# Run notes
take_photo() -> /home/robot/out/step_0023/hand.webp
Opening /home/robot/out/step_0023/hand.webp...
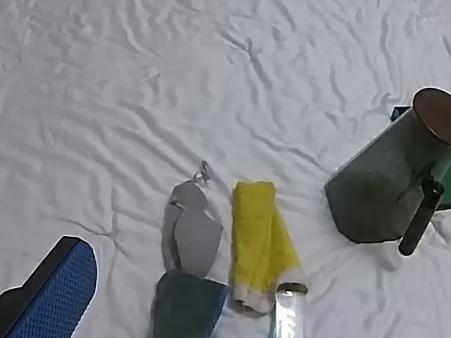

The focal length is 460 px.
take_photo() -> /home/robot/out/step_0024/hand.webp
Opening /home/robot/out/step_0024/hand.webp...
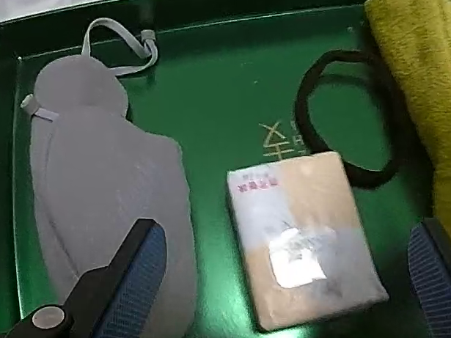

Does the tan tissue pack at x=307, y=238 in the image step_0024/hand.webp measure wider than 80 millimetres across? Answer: No.
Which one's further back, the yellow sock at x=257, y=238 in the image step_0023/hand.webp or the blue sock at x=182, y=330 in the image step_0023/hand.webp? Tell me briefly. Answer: Looks like the yellow sock.
